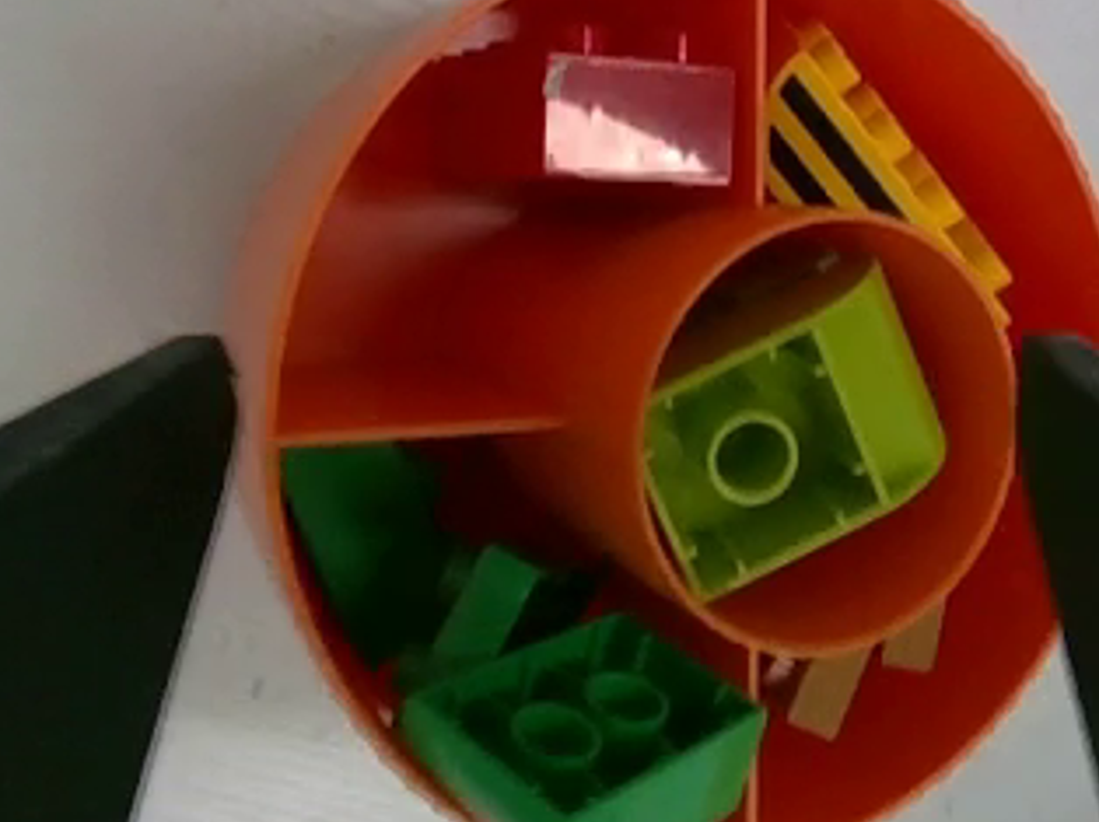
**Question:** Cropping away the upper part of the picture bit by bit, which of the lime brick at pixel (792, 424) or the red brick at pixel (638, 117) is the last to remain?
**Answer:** the lime brick

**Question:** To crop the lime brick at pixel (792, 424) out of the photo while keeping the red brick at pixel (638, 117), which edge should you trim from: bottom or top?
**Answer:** bottom

